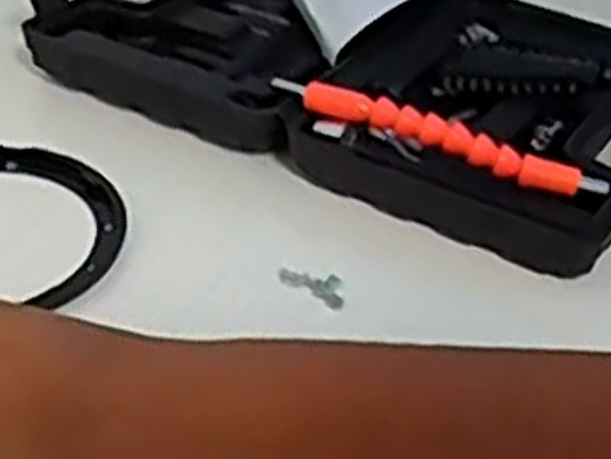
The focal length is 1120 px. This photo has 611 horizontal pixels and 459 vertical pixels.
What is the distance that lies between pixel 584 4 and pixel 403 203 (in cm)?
63.4

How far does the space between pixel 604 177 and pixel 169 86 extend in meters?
0.22

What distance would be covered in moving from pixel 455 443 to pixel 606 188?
230 mm

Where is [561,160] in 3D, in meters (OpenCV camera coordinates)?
(0.124, -0.033, 0.539)

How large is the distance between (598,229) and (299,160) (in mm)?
151

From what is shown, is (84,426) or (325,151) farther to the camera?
(325,151)

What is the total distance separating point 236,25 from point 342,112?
5.88 inches

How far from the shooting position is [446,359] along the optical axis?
1.187 ft

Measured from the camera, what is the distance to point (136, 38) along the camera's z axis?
0.66 metres

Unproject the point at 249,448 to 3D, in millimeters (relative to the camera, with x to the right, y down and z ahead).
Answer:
(-16, 65, 334)

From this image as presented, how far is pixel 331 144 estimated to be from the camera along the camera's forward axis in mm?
552

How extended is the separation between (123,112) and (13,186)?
8.1 centimetres

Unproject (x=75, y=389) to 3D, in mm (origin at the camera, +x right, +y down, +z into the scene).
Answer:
(-69, 48, 337)

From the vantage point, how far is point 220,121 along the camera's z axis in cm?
57.9

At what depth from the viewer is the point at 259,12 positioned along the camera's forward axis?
702 mm

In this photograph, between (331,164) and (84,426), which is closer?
(84,426)

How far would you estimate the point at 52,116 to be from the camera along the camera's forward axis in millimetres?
637

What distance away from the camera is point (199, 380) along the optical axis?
0.34m

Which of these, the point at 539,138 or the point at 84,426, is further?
the point at 539,138

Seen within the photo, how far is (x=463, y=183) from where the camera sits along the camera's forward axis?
1.727 ft

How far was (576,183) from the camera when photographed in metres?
0.53
